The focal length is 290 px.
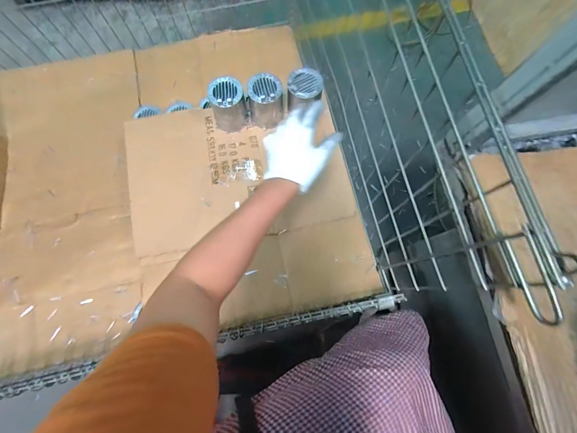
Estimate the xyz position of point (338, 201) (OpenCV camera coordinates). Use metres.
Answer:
(0.128, -0.039, 0.750)

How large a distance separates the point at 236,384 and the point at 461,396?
0.62 metres

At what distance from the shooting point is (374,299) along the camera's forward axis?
62.5 cm

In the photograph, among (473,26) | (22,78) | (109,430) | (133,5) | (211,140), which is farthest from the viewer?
(473,26)

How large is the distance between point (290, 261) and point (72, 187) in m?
0.83

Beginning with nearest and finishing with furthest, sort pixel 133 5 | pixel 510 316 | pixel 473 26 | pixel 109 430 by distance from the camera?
pixel 109 430, pixel 510 316, pixel 133 5, pixel 473 26

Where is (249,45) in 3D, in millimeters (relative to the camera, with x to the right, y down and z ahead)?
(-134, -594, 1026)

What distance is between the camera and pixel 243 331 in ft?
2.01

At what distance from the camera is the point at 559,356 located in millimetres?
312

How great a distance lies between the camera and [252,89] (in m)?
0.71

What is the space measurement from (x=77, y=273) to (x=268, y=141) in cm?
76.2

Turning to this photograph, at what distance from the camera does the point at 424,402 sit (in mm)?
485

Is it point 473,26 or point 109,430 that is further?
point 473,26

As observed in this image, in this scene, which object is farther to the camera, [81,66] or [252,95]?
[81,66]

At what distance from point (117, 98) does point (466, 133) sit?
1.03 meters

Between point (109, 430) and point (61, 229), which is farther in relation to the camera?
point (61, 229)

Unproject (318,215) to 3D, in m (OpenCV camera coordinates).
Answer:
(0.077, -0.001, 0.754)

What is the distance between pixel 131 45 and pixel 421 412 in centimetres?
130.4

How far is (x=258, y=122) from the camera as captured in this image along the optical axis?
2.577ft

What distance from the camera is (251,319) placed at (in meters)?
0.68

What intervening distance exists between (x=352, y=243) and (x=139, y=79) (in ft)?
2.86

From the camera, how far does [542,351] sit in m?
0.31

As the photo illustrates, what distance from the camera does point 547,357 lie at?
0.31m
